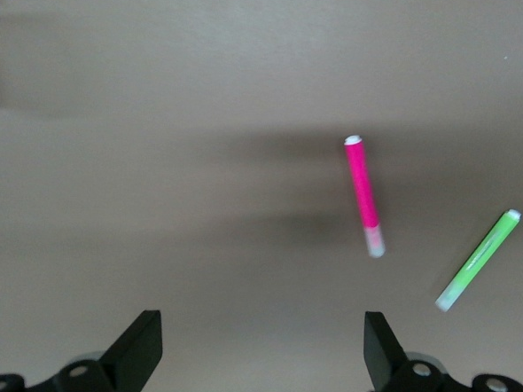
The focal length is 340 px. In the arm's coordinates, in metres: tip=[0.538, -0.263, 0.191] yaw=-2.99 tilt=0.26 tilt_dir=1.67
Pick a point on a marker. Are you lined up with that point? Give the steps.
Marker: pixel (510, 218)
Spot straight below the gripper: (277, 184)
Error right in the picture ≈ 0.243 m
Error up in the picture ≈ -0.041 m
Picture right, in the arm's axes = (cos(yaw), sin(yaw)) = (cos(-2.99), sin(-2.99)) = (-0.989, -0.151)
Picture up, in the arm's axes = (-sin(yaw), cos(yaw)) = (0.151, -0.989)
Move = error right × picture right + error up × picture up = 0.243 × (-0.989, -0.151) + (-0.041) × (0.151, -0.989) = (-0.247, 0.004) m
Goal = tip + move = (0.538, -0.263) + (-0.247, 0.004) = (0.291, -0.259) m
Length of the move = √((-0.247)² + 0.004²) = 0.247 m
Lined up (within 0.02 m)? 0.247 ≥ 0.02, so no
